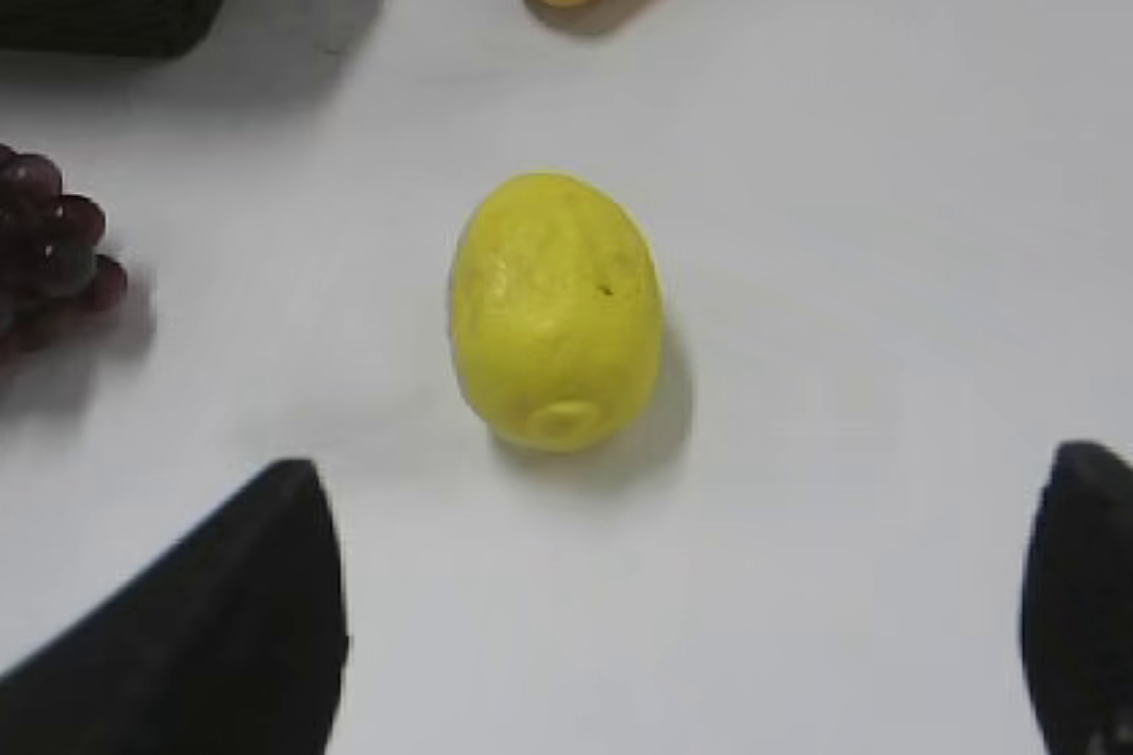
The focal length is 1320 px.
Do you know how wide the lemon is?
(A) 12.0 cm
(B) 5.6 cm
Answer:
(B) 5.6 cm
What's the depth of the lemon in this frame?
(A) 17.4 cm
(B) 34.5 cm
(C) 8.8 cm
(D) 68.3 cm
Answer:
(B) 34.5 cm
